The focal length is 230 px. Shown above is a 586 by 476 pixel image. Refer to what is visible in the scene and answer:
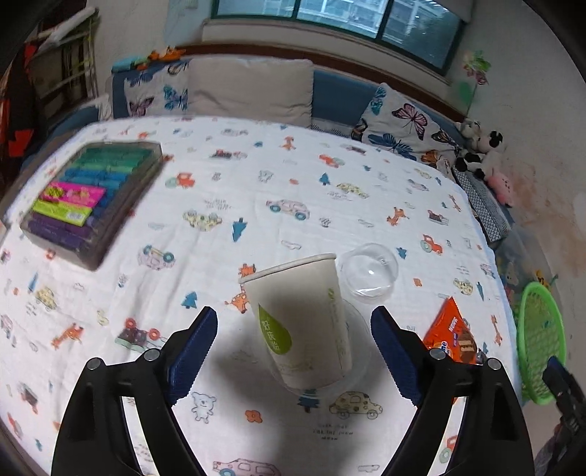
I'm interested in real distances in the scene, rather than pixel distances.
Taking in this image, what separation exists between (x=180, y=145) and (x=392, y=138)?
3.181 ft

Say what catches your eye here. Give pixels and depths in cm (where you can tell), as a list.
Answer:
- white paper cup (302, 319): 12.9 cm
- clear plastic dome lid (367, 273)

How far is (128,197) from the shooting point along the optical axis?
0.743ft

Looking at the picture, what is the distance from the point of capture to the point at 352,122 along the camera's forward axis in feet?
3.254

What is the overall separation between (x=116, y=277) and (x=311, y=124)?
1082mm

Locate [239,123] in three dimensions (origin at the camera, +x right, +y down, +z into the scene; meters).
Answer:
(-0.107, -0.255, 0.399)

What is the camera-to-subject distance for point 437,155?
3.040 feet

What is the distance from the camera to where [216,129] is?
1.230 feet

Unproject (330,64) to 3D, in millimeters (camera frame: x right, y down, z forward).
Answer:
(225, -1091, 984)

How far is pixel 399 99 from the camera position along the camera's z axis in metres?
0.836

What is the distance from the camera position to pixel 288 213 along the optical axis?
10.77 inches

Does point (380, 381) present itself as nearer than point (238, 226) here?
Yes

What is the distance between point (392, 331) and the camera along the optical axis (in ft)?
0.289

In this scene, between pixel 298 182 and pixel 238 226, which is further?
pixel 298 182

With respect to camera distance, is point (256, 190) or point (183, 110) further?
point (183, 110)

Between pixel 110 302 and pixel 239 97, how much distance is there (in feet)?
3.154

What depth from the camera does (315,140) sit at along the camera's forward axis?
40.4 cm

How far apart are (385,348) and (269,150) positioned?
34.6 cm
